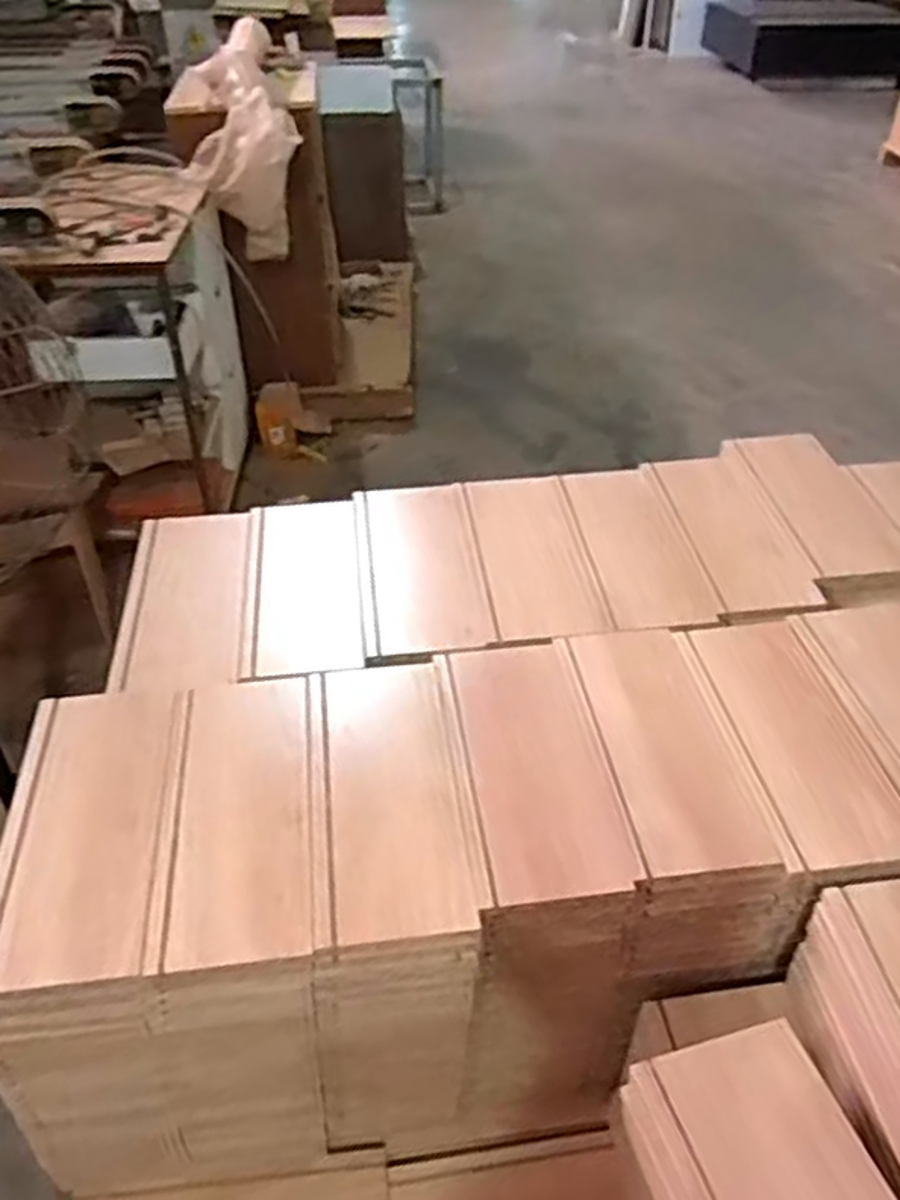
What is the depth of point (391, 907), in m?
0.865
